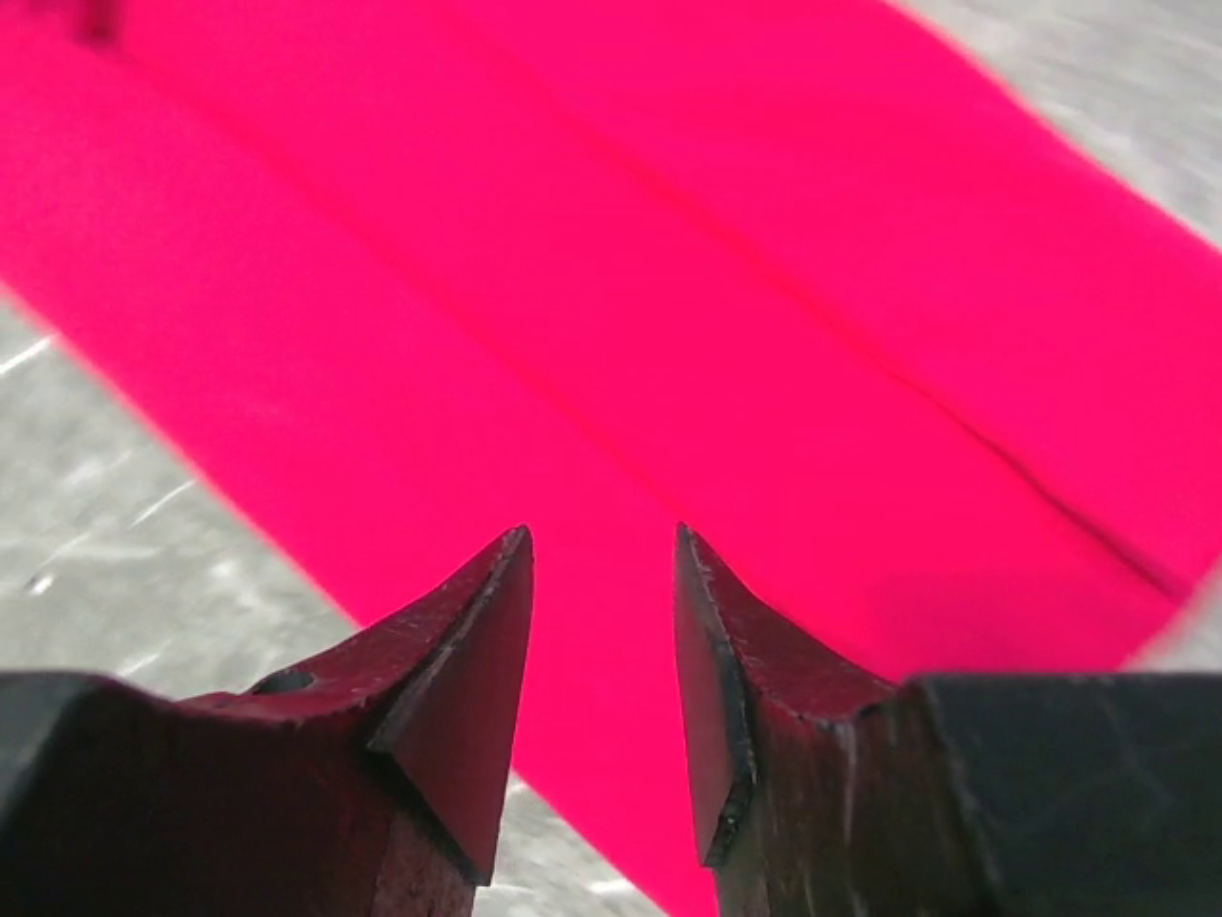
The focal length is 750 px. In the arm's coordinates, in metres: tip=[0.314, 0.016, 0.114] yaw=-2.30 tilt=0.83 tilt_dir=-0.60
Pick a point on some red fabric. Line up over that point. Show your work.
Red fabric: pixel (443, 272)
Where the gripper would land: (655, 494)
Gap right in the picture ~ -0.073 m
Gap up in the picture ~ 0.074 m
Picture right, in the arm's axes = (cos(yaw), sin(yaw)) = (cos(-2.30), sin(-2.30)) = (-0.666, -0.746)
Picture up, in the arm's axes = (-sin(yaw), cos(yaw)) = (0.746, -0.666)
Move = gap right * picture right + gap up * picture up = -0.073 * (-0.666, -0.746) + 0.074 * (0.746, -0.666) = (0.104, 0.005) m
Target = tip + move = (0.314, 0.016) + (0.104, 0.005) = (0.418, 0.021) m
Distance to move = sqrt(0.104**2 + 0.005**2) = 0.104 m
Lined up to begin with (within 0.02 m)? 0.104 >= 0.02, so no
